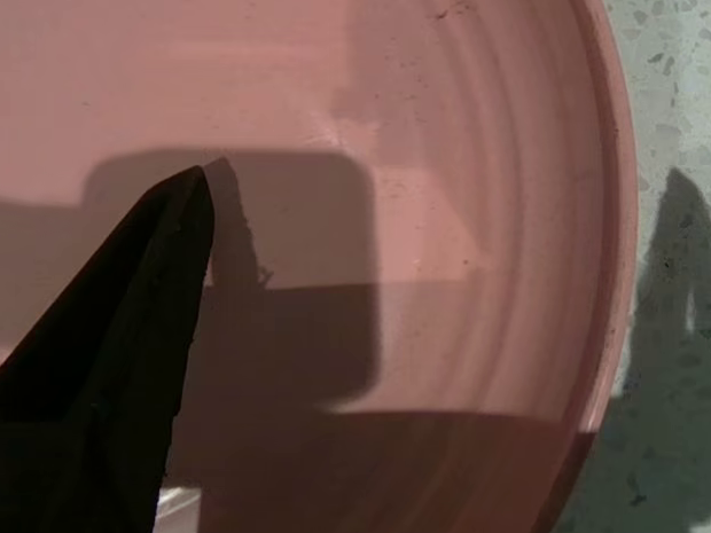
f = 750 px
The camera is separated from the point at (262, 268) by 136 millimeters.
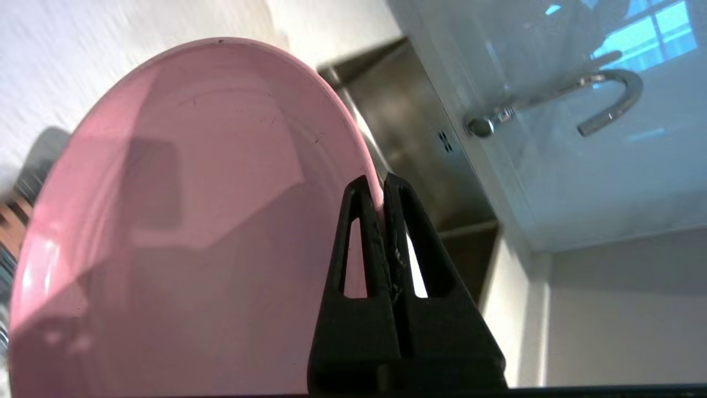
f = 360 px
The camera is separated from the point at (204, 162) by 173 millimeters.
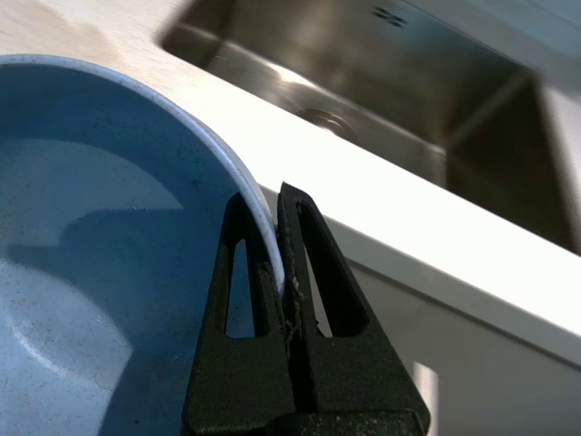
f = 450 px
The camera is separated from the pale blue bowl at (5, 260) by 164 millimeters.
